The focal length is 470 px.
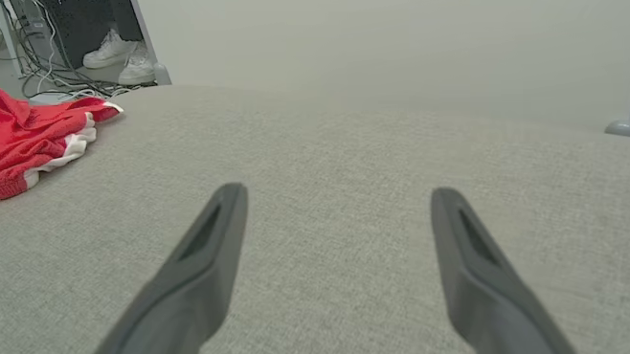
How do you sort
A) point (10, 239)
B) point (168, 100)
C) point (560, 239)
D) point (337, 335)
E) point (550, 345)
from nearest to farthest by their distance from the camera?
point (550, 345) → point (337, 335) → point (560, 239) → point (10, 239) → point (168, 100)

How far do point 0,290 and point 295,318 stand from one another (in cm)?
19.5

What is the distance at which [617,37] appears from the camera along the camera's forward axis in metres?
0.535

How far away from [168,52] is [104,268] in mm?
888

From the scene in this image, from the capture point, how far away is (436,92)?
723 mm

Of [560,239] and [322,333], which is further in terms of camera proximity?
[560,239]

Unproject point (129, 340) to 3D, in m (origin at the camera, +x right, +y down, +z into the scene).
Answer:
(-0.027, 0.024, 0.069)

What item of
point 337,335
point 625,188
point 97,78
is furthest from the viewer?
point 97,78

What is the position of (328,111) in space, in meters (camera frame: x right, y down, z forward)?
(0.013, -0.065, 0.463)

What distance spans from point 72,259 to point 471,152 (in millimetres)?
283

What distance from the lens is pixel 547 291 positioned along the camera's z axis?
216 mm

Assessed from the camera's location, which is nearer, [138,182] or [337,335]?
[337,335]

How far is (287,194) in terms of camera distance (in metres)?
0.324

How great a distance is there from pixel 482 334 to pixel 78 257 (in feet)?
0.959

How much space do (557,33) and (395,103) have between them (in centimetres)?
27.5

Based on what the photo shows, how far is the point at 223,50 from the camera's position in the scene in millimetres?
968

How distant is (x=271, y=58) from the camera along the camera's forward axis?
2.955 ft

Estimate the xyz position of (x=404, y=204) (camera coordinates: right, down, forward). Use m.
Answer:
(0.056, 0.017, 0.293)

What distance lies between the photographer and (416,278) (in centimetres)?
23.6

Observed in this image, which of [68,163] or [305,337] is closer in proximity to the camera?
[305,337]

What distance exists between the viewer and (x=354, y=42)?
0.769 metres

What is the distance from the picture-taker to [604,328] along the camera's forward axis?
19.3 cm

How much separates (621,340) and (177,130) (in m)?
0.396
